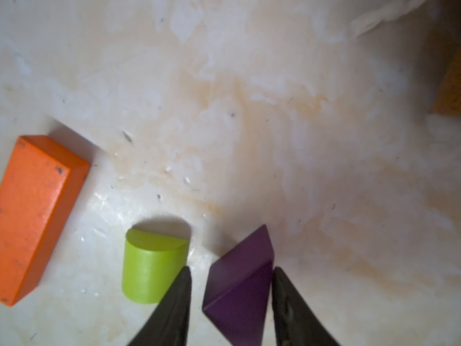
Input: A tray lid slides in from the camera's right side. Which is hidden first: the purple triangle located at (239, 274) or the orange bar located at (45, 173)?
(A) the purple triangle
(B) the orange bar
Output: A
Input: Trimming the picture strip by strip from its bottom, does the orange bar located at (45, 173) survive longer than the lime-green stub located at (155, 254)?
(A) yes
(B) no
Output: A
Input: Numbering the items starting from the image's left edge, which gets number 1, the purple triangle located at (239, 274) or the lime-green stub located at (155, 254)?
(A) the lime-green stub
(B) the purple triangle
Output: A
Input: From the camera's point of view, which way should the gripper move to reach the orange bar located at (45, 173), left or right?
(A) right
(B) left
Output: B
